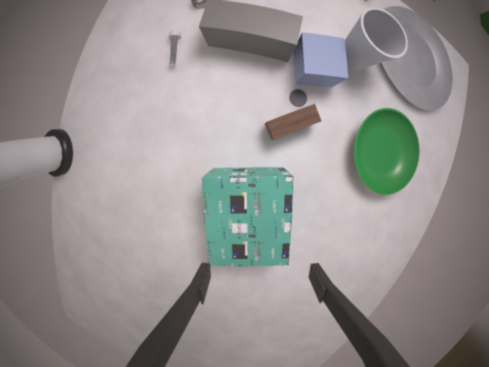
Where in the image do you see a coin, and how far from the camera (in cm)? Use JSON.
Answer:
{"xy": [298, 98], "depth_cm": 27.0}

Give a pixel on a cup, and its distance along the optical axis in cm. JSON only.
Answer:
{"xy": [380, 35], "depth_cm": 19.6}

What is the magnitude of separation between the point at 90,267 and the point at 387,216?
1.932 feet

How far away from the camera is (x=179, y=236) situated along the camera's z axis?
321 mm

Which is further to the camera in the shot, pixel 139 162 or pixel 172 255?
pixel 172 255

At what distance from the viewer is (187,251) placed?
0.326 m

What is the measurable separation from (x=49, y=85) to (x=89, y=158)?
4.904 feet

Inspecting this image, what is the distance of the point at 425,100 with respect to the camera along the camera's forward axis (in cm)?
24.8

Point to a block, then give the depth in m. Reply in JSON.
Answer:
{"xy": [292, 121], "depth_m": 0.244}

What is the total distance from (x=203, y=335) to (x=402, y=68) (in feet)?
2.079

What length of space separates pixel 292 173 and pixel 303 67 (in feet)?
0.473

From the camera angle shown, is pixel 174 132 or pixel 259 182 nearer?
pixel 259 182

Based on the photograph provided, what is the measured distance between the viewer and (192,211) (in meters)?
0.311

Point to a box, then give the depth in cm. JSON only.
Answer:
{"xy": [248, 216], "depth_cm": 22.9}

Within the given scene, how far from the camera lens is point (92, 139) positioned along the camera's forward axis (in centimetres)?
29.1

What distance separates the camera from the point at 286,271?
329mm

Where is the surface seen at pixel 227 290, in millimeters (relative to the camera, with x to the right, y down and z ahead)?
(-30, 188, 341)

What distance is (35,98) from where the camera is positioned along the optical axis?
3.253 ft

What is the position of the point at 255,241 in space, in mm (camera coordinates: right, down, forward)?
(13, 66, 236)

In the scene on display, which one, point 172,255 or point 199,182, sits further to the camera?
point 172,255

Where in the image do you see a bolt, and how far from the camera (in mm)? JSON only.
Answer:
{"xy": [175, 39], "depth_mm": 245}

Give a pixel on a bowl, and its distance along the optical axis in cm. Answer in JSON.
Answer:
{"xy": [386, 151], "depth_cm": 27.8}

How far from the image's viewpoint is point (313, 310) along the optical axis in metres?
0.348
